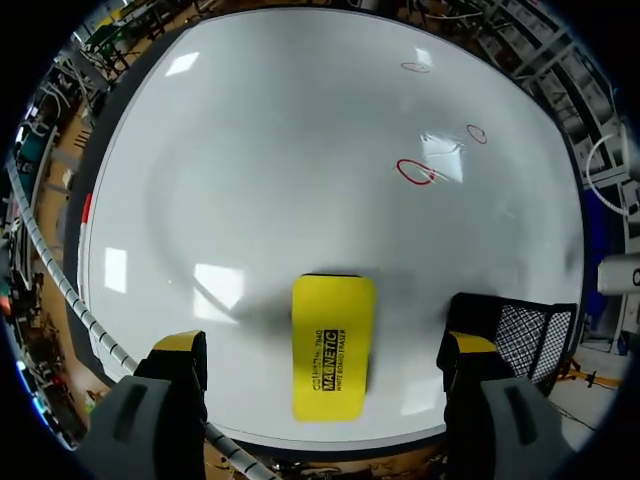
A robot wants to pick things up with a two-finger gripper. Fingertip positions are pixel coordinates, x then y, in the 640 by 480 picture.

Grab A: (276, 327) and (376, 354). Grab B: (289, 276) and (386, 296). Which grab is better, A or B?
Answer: A

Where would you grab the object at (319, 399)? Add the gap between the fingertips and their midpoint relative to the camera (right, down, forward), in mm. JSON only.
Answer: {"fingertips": [[279, 347], [376, 347]], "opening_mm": 71, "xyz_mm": [3, 74, 137]}

